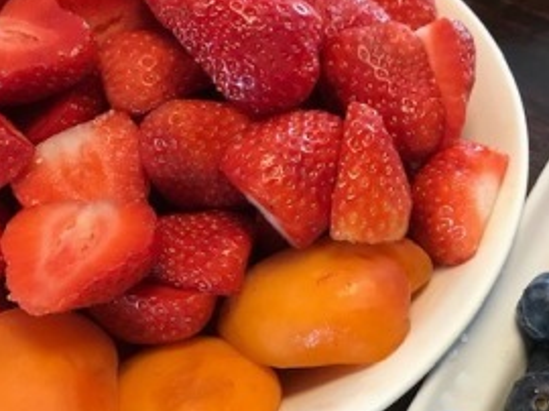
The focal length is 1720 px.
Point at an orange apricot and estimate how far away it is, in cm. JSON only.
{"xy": [27, 401], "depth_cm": 32.2}
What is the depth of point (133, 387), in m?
0.341
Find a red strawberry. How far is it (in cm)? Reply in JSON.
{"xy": [249, 41], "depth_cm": 34.6}
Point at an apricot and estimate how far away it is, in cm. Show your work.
Pixel: (320, 308)
Opposite edges: (218, 322), (409, 294)
Span in the image = sqrt((409 - 218)^2 + (322 - 294)^2) = 193 px
Real span: about 3.8 cm
Depth = focal length * real span / span in the image = 1720 * 3.8 / 193 = 33.9 cm
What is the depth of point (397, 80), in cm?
36.1
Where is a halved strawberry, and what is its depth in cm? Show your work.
Pixel: (76, 253)
Opposite edges: (7, 271), (153, 232)
Span in the image = sqrt((153 - 7)^2 + (271 - 232)^2) = 151 px
Real span: about 2.9 cm
Depth = focal length * real span / span in the image = 1720 * 2.9 / 151 = 33.0 cm
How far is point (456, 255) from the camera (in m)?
0.361
